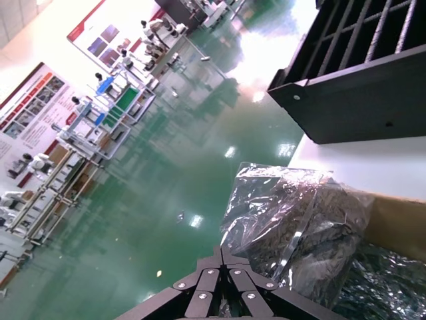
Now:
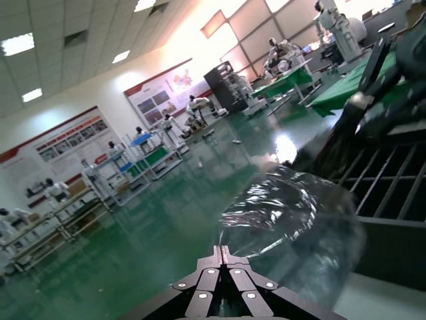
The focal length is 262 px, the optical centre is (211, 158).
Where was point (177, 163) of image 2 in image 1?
[151, 99]
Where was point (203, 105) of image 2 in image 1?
[157, 26]
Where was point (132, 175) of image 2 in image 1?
[109, 125]
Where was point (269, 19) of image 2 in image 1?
out of view
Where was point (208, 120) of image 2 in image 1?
[168, 42]
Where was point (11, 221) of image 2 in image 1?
[7, 205]
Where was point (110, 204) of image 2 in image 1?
[98, 160]
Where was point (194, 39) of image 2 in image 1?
out of view
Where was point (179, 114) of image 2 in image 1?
[136, 46]
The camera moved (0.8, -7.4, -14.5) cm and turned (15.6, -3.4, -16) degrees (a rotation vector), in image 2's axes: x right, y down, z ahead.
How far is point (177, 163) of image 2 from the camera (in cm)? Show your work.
Same point in image 1: (151, 99)
Lens distortion: small
Corrected for the turn = (151, 99) rotated by (-15.6, 3.4, 16) degrees = (177, 159)
Disparity in y = 159 - 163 = -4 px, too small to triangulate
Depth by eye ≈ 627.8 cm
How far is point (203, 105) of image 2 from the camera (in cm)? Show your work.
Same point in image 1: (157, 26)
Lens distortion: small
Corrected for the turn = (157, 26) rotated by (-15.6, 3.4, 16) degrees = (202, 100)
Disparity in y = 100 - 105 = -5 px, too small to triangulate
Depth by eye ≈ 667.3 cm
